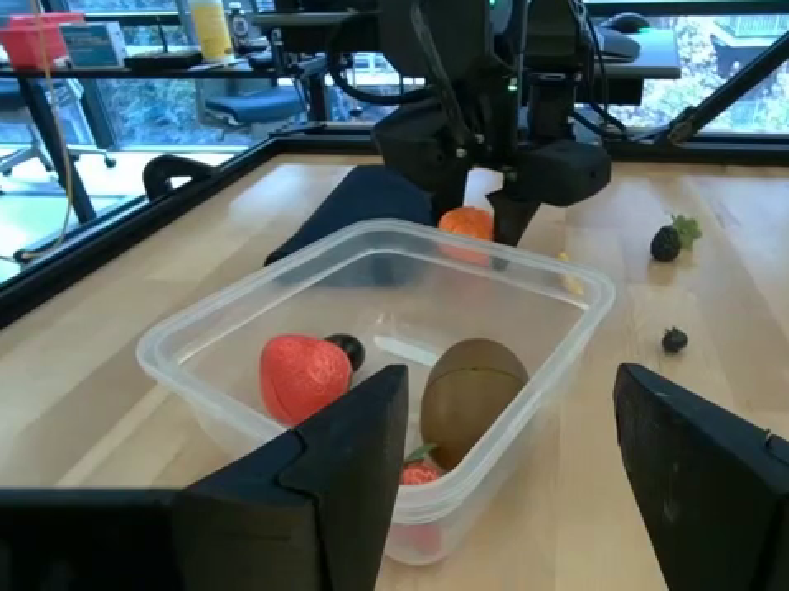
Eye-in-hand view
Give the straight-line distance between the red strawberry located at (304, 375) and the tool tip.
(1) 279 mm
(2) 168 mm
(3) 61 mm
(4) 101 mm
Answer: (2) 168 mm
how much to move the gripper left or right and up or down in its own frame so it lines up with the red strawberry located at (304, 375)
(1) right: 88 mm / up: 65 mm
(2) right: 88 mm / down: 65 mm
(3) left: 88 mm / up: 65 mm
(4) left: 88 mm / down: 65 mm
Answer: (4) left: 88 mm / down: 65 mm
